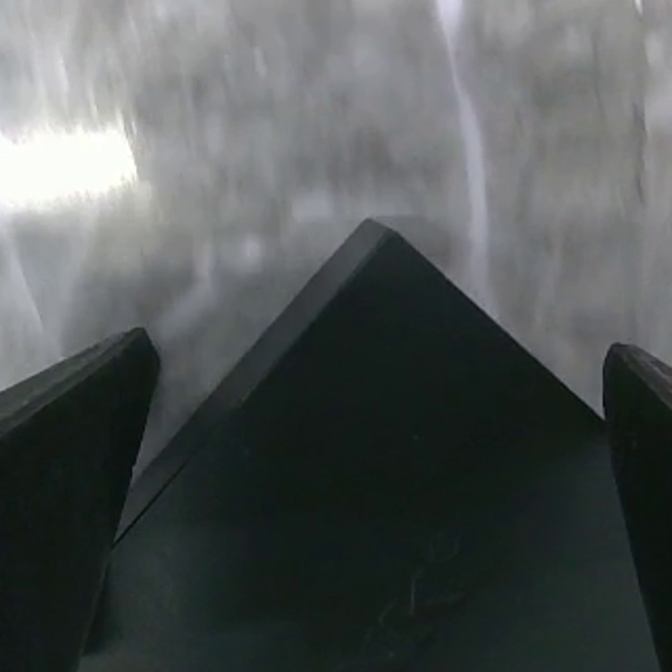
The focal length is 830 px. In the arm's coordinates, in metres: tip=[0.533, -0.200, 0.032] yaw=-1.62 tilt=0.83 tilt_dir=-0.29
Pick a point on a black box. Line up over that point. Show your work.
Black box: pixel (368, 572)
Going straight down, the gripper lands at: (374, 359)
Offset right in the picture ~ -0.003 m
Offset up in the picture ~ -0.035 m
Picture right, in the arm's axes = (cos(yaw), sin(yaw)) = (cos(-1.62), sin(-1.62)) = (-0.049, -0.999)
Picture up, in the arm's axes = (-sin(yaw), cos(yaw)) = (0.999, -0.049)
Move = offset right * picture right + offset up * picture up = -0.003 * (-0.049, -0.999) + (-0.035) * (0.999, -0.049) = (-0.035, 0.005) m
Target = tip + move = (0.533, -0.200) + (-0.035, 0.005) = (0.498, -0.195) m
Distance to move = sqrt((-0.035)**2 + 0.005**2) = 0.035 m
Lined up before moving (within 0.02 m)? 0.035 >= 0.02, so no
